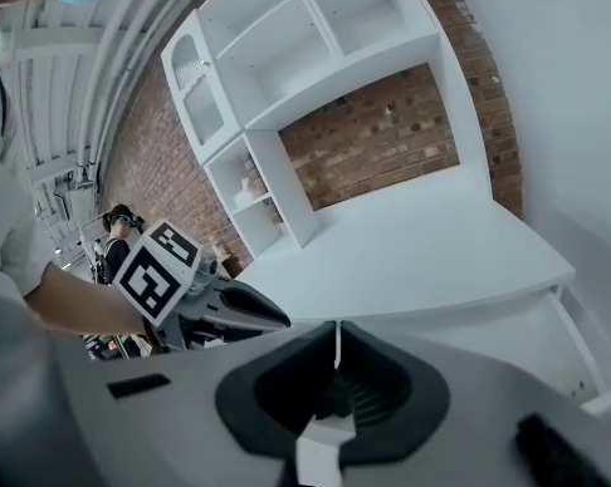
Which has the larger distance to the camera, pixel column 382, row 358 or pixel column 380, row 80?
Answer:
Pixel column 380, row 80
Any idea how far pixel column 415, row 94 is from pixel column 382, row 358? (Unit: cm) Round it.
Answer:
About 93 cm
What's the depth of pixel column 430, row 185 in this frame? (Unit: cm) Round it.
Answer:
About 64 cm
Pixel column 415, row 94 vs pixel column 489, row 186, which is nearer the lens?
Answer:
Pixel column 489, row 186
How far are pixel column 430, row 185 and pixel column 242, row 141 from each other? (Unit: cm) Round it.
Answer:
About 78 cm
